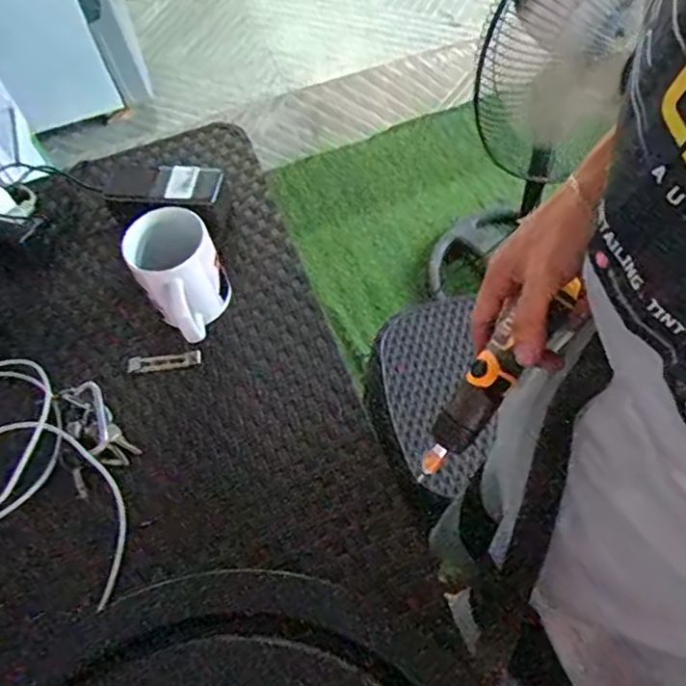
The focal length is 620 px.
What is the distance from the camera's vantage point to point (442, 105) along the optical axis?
1.710 m

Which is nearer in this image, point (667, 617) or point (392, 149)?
point (667, 617)

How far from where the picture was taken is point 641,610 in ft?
1.198

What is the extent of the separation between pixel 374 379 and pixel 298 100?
3.223ft

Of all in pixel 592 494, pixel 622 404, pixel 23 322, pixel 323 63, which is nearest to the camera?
pixel 622 404

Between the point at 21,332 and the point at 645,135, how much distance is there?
1.984 feet

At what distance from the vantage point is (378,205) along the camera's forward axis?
163.3 cm

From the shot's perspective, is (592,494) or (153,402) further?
(153,402)

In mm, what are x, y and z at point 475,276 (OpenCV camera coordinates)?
(293, -148, 1361)

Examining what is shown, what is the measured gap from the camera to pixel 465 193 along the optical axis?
1603 mm

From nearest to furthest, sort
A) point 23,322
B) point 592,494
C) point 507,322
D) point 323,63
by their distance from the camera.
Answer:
point 592,494 → point 507,322 → point 23,322 → point 323,63

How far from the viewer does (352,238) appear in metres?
1.568

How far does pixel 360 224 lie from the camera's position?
1.588m

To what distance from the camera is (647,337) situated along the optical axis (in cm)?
27.8

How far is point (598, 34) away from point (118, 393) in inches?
30.85

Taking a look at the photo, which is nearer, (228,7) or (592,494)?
(592,494)

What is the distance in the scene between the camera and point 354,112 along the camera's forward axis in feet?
5.352

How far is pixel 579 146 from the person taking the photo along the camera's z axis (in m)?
1.046

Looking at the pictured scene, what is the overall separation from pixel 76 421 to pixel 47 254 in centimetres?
22.1

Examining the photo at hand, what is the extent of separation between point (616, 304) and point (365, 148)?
59.53 inches

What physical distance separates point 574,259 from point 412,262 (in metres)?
1.134

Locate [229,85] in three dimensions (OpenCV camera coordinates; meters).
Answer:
(-0.276, -0.628, 1.503)

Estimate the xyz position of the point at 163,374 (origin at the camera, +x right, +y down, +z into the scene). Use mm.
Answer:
(-178, 31, 609)
